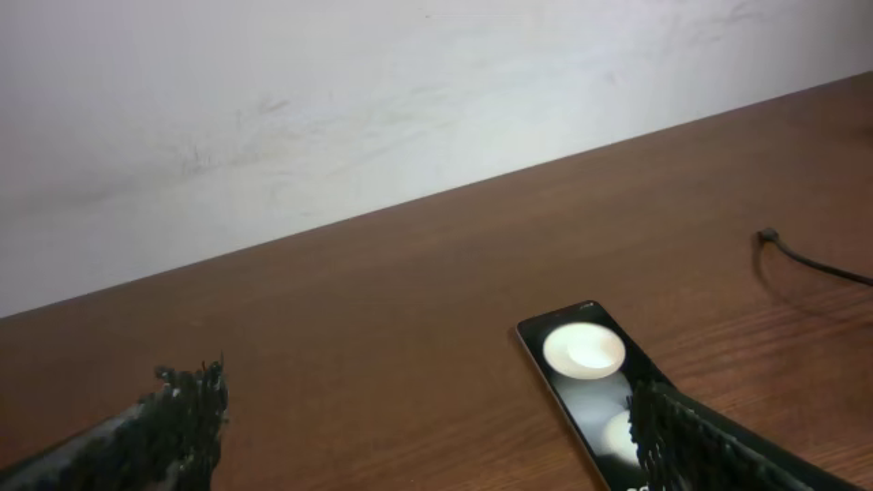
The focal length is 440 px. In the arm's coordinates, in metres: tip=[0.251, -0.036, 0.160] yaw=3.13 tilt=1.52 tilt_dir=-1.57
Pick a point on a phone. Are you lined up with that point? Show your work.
Phone: pixel (592, 362)
Going straight down, the gripper lands: below the picture
Error right in the picture ≈ 0.075 m
Error up in the picture ≈ 0.164 m
Picture right, in the arm's axes = (cos(yaw), sin(yaw)) = (cos(3.13), sin(3.13)) = (-1.000, 0.012)
Picture up, in the arm's axes = (-sin(yaw), cos(yaw)) = (-0.012, -1.000)
Move = error right · picture right + error up · picture up = 0.075 · (-1.000, 0.012) + 0.164 · (-0.012, -1.000) = (-0.077, -0.163) m
Goal = tip + move = (0.251, -0.036) + (-0.077, -0.163) = (0.174, -0.199) m
Length of the move = √((-0.077)² + (-0.163)²) = 0.180 m
Lined up (within 0.02 m)? 0.180 ≥ 0.02, so no
